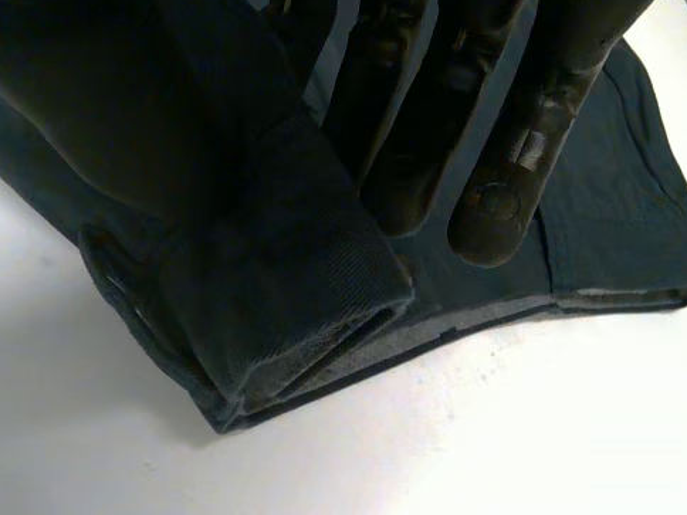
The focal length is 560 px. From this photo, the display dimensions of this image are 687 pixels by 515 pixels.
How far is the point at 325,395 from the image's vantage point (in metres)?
0.18

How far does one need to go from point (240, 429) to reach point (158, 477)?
0.03 meters

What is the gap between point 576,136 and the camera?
0.34m

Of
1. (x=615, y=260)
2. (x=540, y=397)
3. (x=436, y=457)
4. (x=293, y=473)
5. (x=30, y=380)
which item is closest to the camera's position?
(x=30, y=380)

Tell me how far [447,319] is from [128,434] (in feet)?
0.42

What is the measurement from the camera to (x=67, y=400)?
0.462 feet

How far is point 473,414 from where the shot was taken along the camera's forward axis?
22.1cm

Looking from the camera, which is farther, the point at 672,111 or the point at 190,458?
the point at 672,111

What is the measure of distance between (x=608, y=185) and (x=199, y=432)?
27.7 centimetres

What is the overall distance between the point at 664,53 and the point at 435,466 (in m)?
0.49

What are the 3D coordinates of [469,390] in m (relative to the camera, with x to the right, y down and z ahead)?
(0.049, 0.053, 0.224)

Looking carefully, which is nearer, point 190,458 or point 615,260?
point 190,458

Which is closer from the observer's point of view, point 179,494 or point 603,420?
point 179,494

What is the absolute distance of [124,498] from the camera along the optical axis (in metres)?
0.14

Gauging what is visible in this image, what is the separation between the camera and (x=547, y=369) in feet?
0.84

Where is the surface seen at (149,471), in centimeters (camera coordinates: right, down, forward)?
(-5.1, 5.7, 14.6)

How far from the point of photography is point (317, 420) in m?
0.18

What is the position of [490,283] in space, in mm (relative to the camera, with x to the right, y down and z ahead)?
(64, 11, 247)

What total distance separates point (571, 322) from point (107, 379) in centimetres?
21.9

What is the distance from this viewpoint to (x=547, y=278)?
27.1 cm

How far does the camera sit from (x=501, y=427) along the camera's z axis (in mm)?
227

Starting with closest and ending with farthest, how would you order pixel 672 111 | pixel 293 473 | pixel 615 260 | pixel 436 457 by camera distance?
pixel 293 473, pixel 436 457, pixel 615 260, pixel 672 111

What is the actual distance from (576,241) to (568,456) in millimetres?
110
